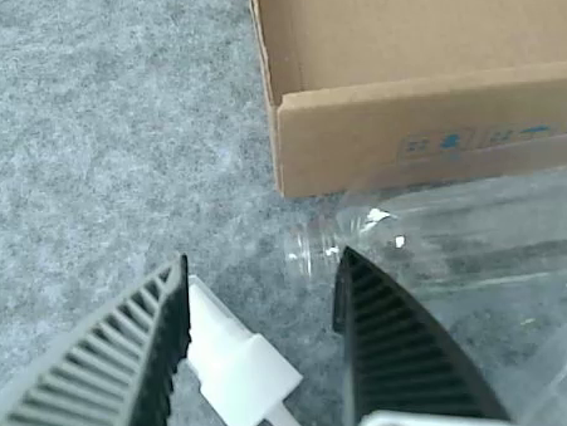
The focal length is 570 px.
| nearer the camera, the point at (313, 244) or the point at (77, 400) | the point at (77, 400) |
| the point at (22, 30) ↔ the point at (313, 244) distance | 14.2 centimeters |
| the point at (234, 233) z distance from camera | 18.6 centimeters |
